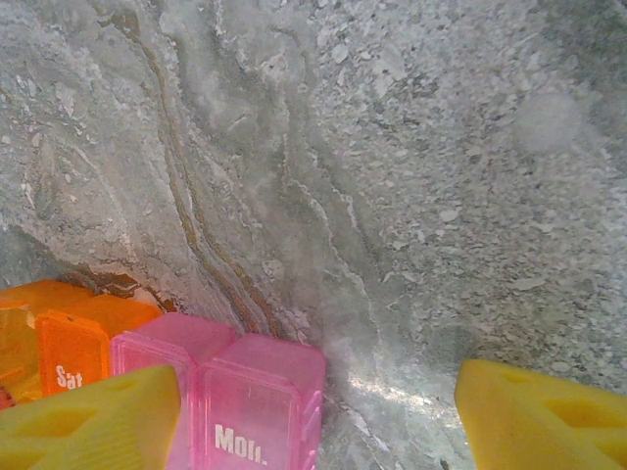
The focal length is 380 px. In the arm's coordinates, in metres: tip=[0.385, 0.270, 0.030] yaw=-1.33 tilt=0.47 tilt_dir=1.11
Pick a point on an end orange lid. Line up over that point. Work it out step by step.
End orange lid: pixel (74, 335)
Where the gripper would land: (319, 380)
Gap right in the picture ≈ -0.072 m
Gap up in the picture ≈ 0.005 m
Picture right, in the arm's axes = (cos(yaw), sin(yaw)) = (cos(-1.33), sin(-1.33)) = (0.238, -0.971)
Picture up, in the arm's axes = (-sin(yaw), cos(yaw)) = (0.971, 0.238)
Move = gap right × picture right + gap up × picture up = -0.072 × (0.238, -0.971) + 0.005 × (0.971, 0.238) = (-0.012, 0.071) m
Goal = tip + move = (0.385, 0.270) + (-0.012, 0.071) = (0.373, 0.341) m
Length of the move = √((-0.012)² + 0.071²) = 0.072 m
Lined up to begin with (within 0.02 m)? 0.072 ≥ 0.02, so no
